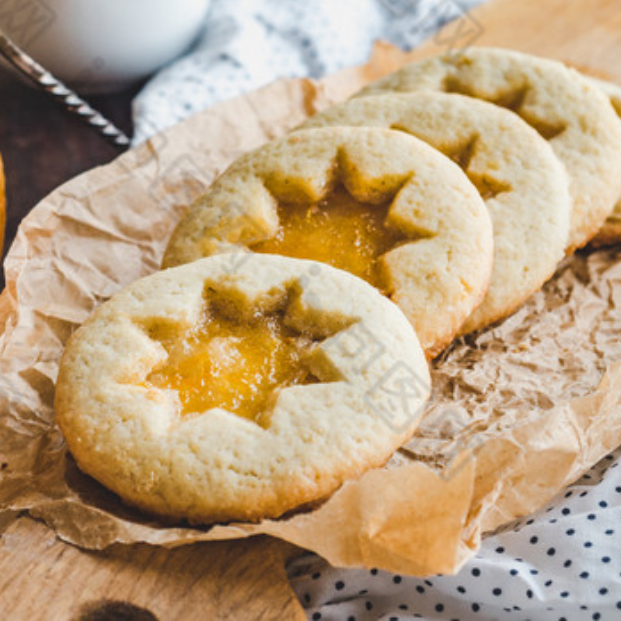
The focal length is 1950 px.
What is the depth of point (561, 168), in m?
0.47
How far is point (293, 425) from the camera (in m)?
0.39
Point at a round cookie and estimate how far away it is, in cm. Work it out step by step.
Position in the image: (216, 364)
Endpoints: (56, 411), (427, 364)
Size in pixels = √((427 - 56)² + (411 - 364)²) = 374 px
True size ≈ 7.8 cm
Distance from the camera = focal length · true size / size in pixels = 1950 · 7.8 / 374 = 40.7 cm
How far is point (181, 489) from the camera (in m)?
0.39
